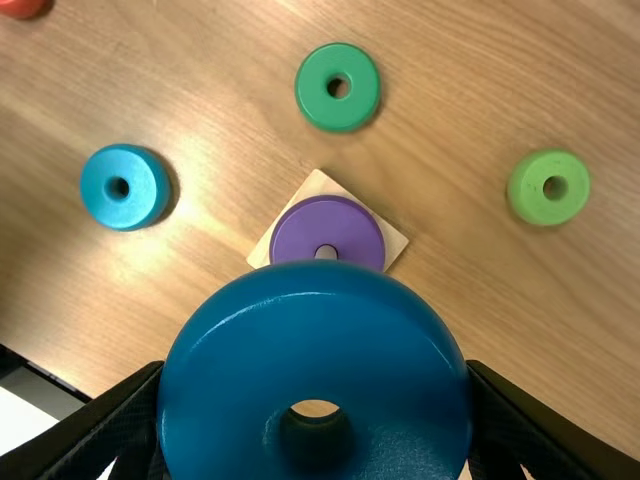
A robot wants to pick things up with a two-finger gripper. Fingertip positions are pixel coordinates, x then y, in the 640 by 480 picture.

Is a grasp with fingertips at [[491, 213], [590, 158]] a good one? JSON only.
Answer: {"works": true}

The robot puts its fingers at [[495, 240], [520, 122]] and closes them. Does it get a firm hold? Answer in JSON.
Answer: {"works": false, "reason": "slips"}

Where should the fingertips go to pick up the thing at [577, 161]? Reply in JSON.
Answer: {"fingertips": [[533, 237], [547, 134]]}

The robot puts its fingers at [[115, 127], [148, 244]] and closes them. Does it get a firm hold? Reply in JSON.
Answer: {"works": true}

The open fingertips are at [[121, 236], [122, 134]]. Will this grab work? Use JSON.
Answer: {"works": true}

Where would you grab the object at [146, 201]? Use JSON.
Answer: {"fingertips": [[123, 130], [137, 242]]}

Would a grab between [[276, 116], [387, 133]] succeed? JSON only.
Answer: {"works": false, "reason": "slips"}

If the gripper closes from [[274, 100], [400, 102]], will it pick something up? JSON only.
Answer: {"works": true}

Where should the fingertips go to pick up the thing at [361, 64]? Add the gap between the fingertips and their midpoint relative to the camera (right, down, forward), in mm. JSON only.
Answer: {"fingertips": [[281, 84], [393, 100]], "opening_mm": 80, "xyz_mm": [17, -105, 271]}

